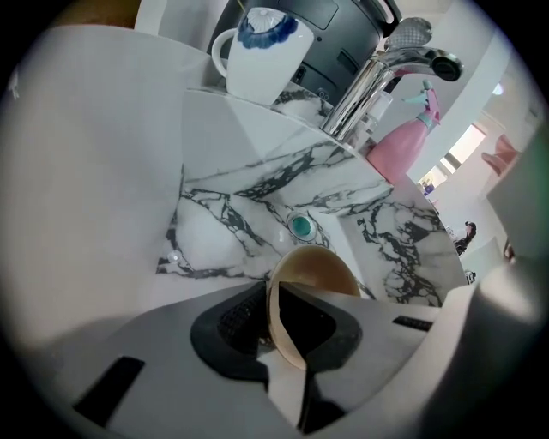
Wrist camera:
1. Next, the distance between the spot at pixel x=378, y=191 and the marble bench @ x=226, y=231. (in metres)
around 0.297 m
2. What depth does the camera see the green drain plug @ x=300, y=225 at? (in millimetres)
around 225 mm
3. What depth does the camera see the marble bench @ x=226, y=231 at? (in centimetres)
around 16.2 cm
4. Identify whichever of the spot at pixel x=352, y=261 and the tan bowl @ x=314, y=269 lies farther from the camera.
the spot at pixel x=352, y=261
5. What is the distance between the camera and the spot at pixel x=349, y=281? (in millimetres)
around 129 mm
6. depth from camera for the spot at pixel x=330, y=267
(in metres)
around 0.137 m
